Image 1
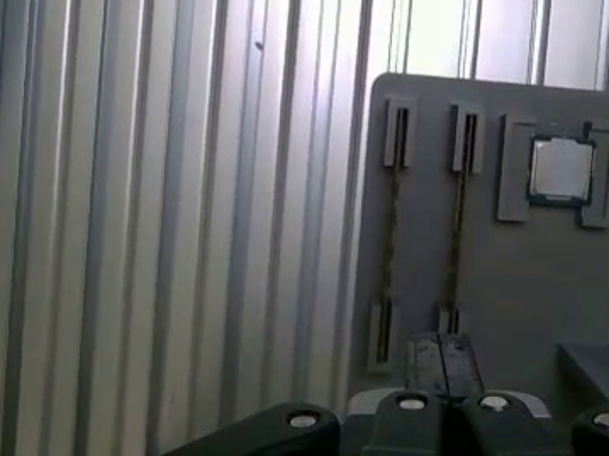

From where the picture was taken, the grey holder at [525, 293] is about 37 cm away.
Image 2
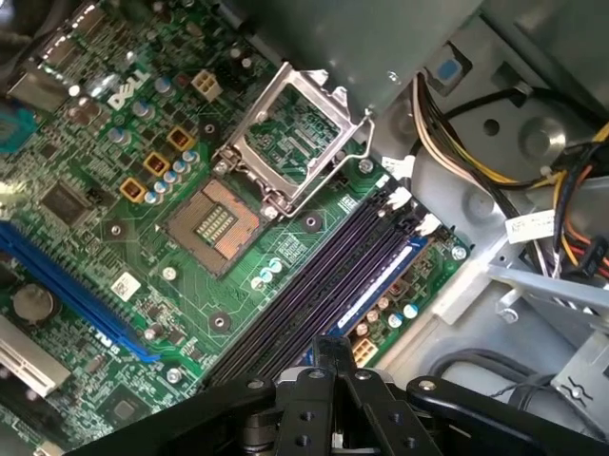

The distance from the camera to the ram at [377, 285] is 19 cm.
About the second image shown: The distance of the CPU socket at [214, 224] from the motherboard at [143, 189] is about 4 cm.
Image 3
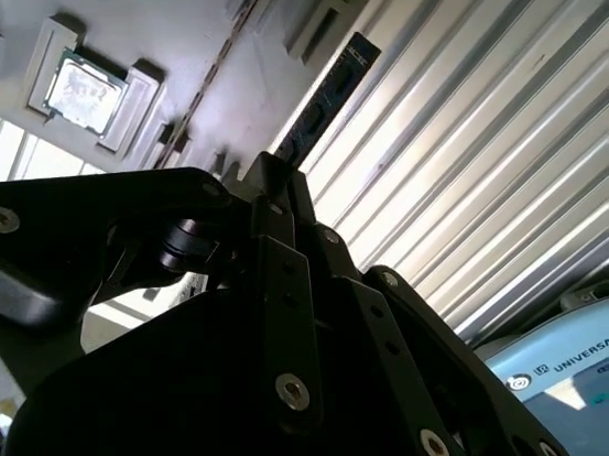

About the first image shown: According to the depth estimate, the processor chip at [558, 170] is 36 cm from the camera.
